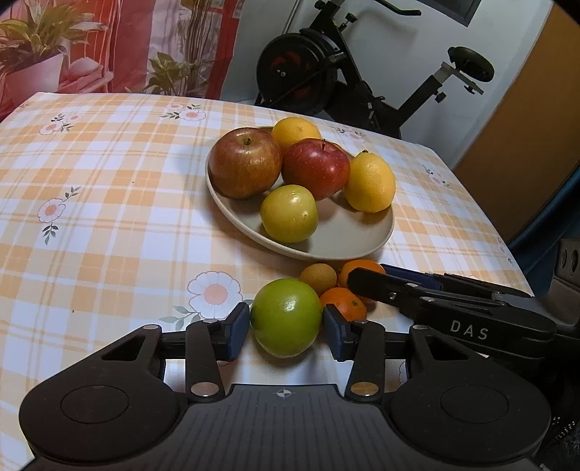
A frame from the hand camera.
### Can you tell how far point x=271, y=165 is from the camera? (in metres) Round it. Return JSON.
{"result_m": 0.22}

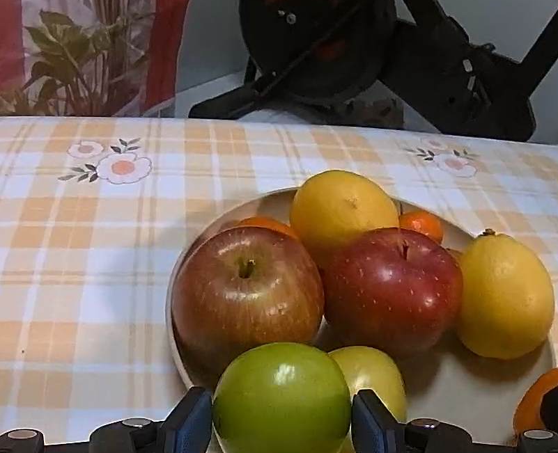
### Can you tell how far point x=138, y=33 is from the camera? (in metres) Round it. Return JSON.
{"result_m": 0.86}

